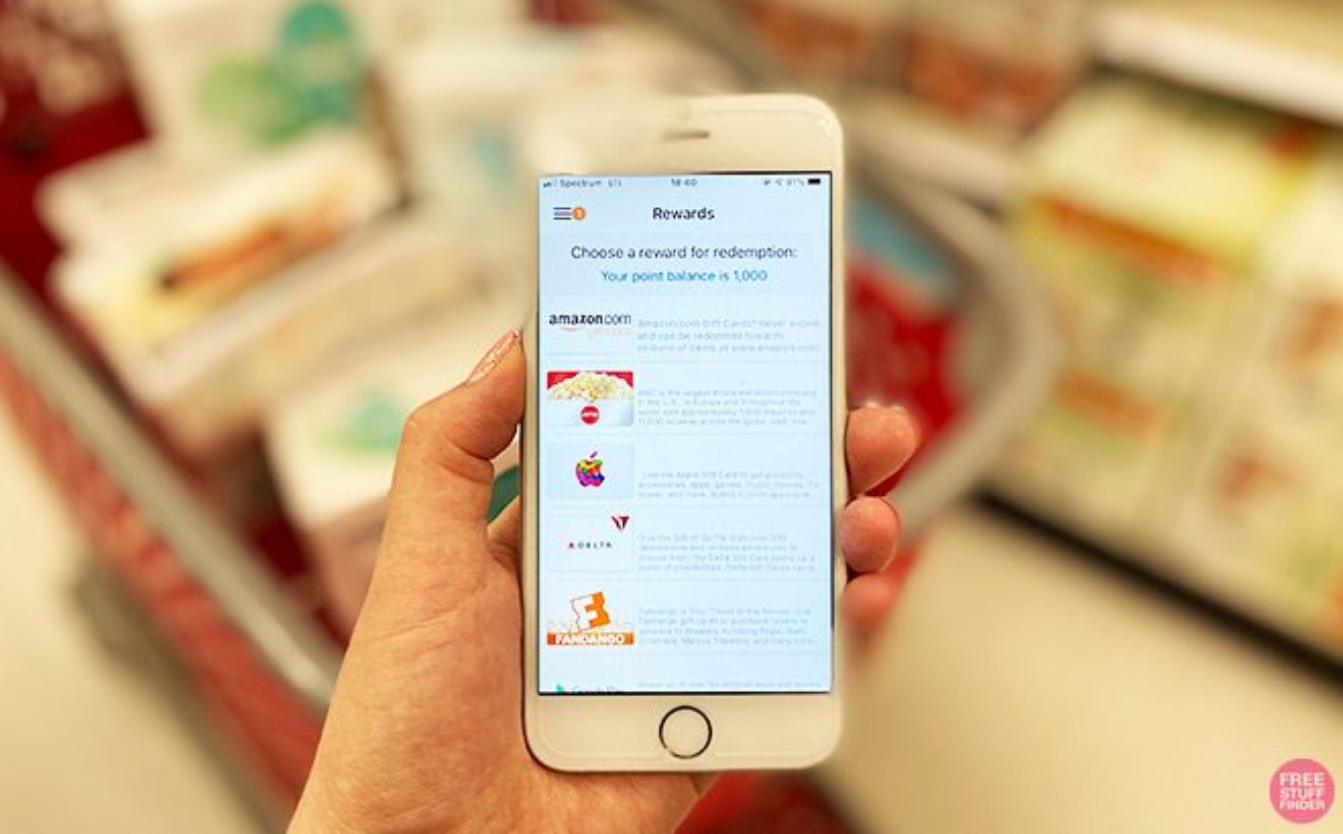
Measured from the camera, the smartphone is 37 centimeters away.
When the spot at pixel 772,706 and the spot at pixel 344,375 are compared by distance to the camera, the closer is the spot at pixel 772,706.
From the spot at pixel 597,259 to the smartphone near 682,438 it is 4 centimeters.
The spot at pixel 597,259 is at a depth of 37 centimeters.
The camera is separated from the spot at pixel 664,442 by 37 centimeters.
